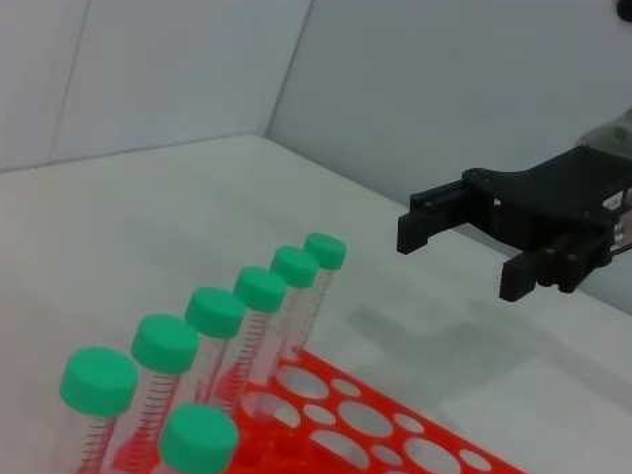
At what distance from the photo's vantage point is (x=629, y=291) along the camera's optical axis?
0.91m

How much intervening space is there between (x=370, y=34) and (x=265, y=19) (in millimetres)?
132

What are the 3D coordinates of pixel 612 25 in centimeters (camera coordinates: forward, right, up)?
(85.4, 30.0, 21.4)

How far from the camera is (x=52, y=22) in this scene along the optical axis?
1.983ft

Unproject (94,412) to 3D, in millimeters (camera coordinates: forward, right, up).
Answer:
(234, -63, -50)

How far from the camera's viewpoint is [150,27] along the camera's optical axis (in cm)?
71.4

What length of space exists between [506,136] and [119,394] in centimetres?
75.0

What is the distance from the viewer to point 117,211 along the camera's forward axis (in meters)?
0.65

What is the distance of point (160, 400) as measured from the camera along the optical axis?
277 millimetres

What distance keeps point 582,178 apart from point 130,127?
0.44 meters

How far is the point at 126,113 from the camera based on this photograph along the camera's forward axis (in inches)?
29.31

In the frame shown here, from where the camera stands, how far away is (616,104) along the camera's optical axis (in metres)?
0.87

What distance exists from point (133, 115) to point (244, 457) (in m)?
0.47

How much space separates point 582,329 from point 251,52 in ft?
1.47

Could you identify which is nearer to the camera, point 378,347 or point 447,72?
point 378,347

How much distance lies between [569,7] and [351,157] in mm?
290

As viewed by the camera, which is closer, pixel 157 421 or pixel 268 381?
pixel 157 421

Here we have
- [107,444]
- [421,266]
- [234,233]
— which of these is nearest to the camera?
[107,444]

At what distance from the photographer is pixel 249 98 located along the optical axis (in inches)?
37.39

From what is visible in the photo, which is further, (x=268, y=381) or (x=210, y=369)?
(x=268, y=381)

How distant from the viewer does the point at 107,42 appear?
673 millimetres

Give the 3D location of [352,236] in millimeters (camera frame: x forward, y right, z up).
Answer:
(805, 36, 1)

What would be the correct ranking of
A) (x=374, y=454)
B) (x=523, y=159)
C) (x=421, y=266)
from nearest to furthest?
(x=374, y=454) < (x=421, y=266) < (x=523, y=159)
